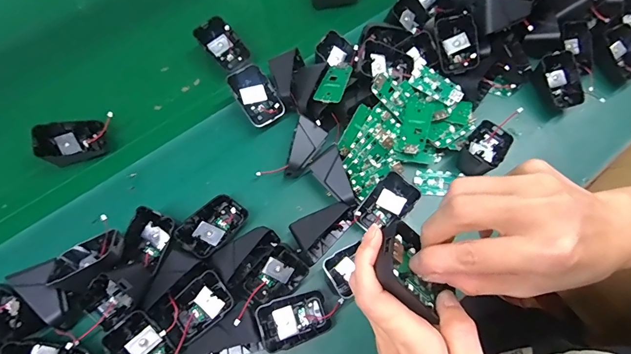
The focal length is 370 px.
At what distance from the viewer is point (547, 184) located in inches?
7.32

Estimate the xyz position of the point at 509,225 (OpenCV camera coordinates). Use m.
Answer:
(0.101, 0.025, 0.183)

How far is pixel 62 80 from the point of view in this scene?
548mm

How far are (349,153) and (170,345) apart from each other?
10.55 inches

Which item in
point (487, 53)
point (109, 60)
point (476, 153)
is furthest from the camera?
point (109, 60)

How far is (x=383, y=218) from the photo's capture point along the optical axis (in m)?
0.400

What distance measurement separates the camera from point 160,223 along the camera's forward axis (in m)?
0.387

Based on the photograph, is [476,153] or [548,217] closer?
[548,217]

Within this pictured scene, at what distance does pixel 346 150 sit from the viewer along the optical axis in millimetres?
424

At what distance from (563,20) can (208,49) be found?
0.457m

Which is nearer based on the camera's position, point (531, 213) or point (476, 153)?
point (531, 213)

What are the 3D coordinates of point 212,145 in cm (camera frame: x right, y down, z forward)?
(-12.2, -3.7, 44.8)

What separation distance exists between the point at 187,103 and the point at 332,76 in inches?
7.67

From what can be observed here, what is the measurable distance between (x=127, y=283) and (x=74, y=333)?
89mm

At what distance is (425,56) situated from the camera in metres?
0.460

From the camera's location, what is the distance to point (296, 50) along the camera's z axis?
1.467ft

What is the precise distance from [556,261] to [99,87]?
2.047 feet

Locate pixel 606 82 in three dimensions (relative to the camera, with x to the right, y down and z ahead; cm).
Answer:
(38.6, -12.6, 46.9)

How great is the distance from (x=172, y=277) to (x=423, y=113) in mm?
323

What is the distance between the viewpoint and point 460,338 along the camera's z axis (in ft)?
0.641

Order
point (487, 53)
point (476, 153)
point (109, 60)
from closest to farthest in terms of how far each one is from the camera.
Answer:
point (476, 153) < point (487, 53) < point (109, 60)

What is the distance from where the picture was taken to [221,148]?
0.446 m

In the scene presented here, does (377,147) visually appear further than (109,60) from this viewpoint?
No
